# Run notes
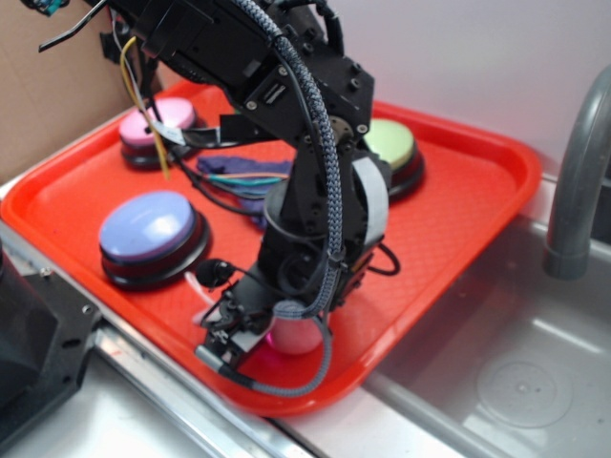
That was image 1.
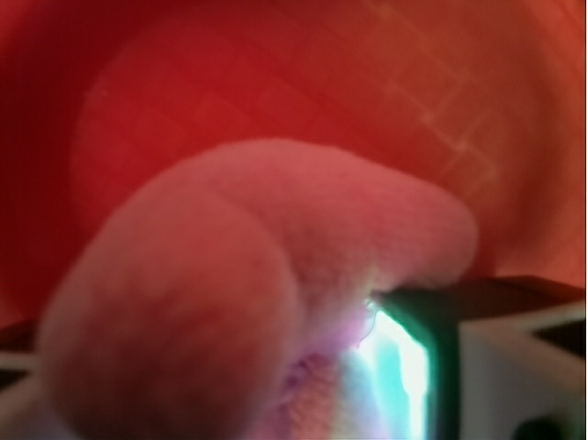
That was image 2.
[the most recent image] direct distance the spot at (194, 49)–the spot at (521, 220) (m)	0.07
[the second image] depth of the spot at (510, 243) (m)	0.06
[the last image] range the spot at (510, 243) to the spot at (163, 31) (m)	0.08
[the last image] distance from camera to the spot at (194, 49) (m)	0.05
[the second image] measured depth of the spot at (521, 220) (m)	0.06
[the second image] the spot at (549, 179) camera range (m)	0.05
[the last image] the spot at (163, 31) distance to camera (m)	0.05
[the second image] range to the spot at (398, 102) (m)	0.05
